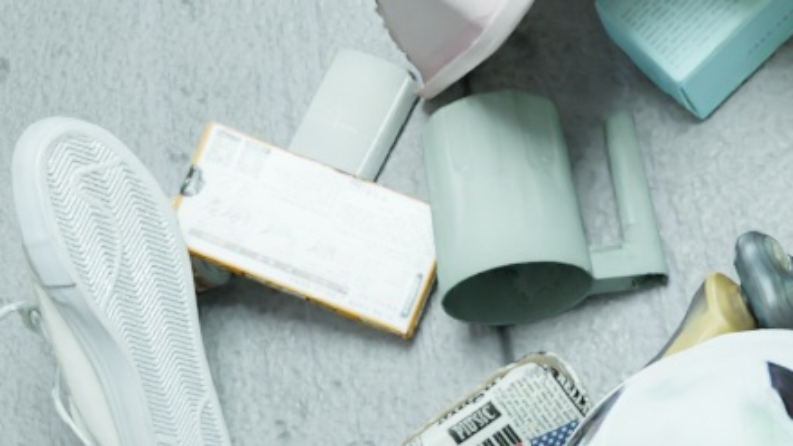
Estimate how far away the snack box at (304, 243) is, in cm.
94.7
